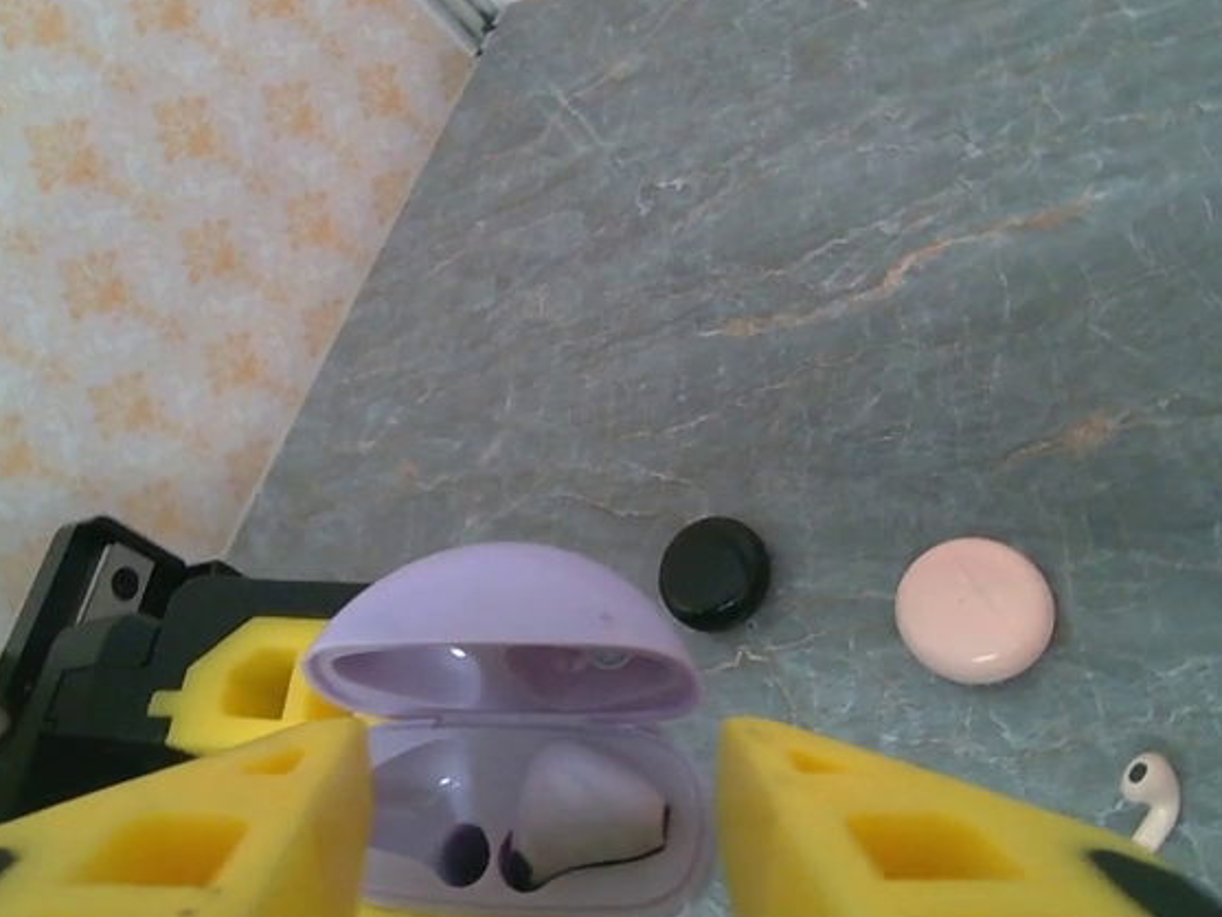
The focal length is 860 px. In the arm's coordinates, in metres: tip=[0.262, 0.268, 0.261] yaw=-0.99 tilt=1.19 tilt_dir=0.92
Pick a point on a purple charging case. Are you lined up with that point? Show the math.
Purple charging case: pixel (501, 617)
Where the gripper would land if lowered straight down: (572, 764)
Gap right in the picture ≈ 0.001 m
Gap up in the picture ≈ 0.012 m
Picture right, in the arm's axes = (cos(yaw), sin(yaw)) = (cos(-0.99), sin(-0.99)) = (0.549, -0.836)
Picture up, in the arm's axes = (-sin(yaw), cos(yaw)) = (0.836, 0.549)
Move = gap right * picture right + gap up * picture up = 0.001 * (0.549, -0.836) + 0.012 * (0.836, 0.549) = (0.011, 0.006) m
New position = tip + move = (0.262, 0.268) + (0.011, 0.006) = (0.273, 0.274) m
Length of the move = sqrt(0.011^2 + 0.006^2) = 0.013 m
Lined up (within 0.02 m)? 0.013 < 0.02, so yes
